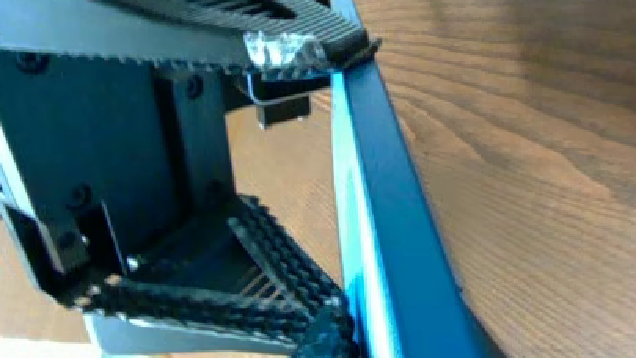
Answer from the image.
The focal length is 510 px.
The point at <464, 55>: less than 600mm from camera?
A. Yes B. No
A

For the point at <178, 138> and the point at <318, 131>, whose distance to the camera is larger?
A. the point at <318, 131> B. the point at <178, 138>
A

camera to the point at <616, 324> distance pls
A. 276mm B. 184mm C. 416mm D. 625mm
B

Looking at this photo, what's the depth of the point at <197, 182>?
A. 175mm B. 99mm
A

Between the point at <481, 208> and the point at <234, 127>, which is nearer the lens?
A. the point at <234, 127> B. the point at <481, 208>
B

Q: distance between the point at <481, 208> and the point at <178, 138>?
A. 169mm B. 358mm
A

